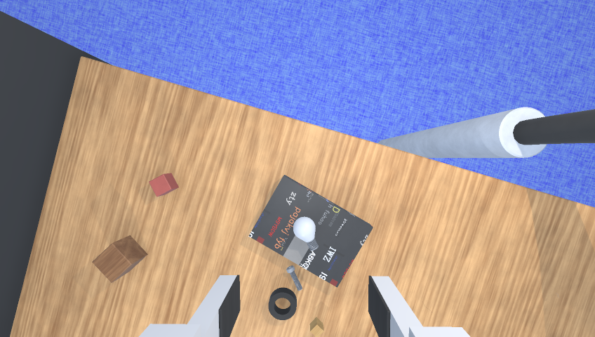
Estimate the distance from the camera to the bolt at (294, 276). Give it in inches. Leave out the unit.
19.6
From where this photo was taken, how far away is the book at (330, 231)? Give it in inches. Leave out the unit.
18.8
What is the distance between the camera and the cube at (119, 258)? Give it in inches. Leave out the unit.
18.3
